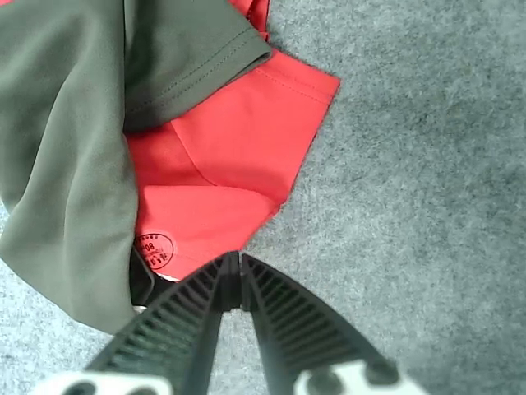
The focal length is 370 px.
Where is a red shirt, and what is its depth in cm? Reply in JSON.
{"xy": [238, 147], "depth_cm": 23.6}
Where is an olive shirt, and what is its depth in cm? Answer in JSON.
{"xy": [74, 124], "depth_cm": 20.2}
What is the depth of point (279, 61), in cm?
23.2
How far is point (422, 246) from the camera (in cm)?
24.1
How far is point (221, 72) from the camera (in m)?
0.22
